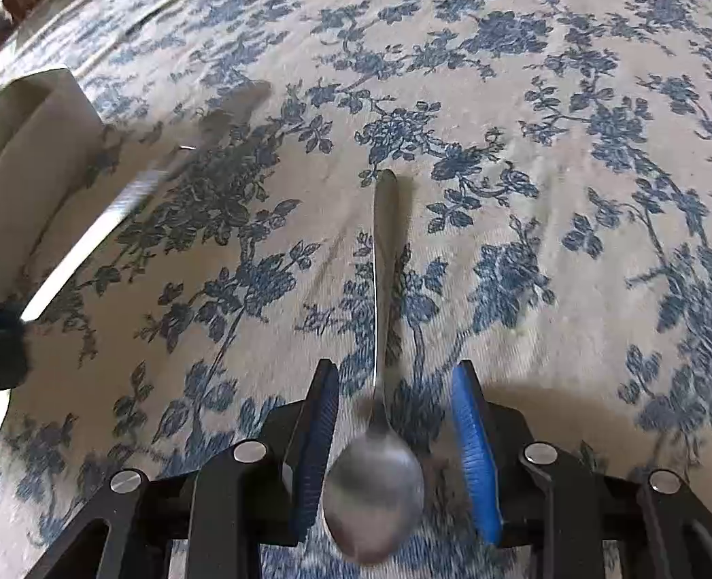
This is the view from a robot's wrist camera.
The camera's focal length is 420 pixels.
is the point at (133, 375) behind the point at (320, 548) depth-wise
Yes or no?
Yes.

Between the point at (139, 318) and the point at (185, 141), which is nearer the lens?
The point at (139, 318).

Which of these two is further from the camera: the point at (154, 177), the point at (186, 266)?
The point at (154, 177).

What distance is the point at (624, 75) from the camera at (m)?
0.186 meters.

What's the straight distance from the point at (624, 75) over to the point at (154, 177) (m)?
0.271 meters.

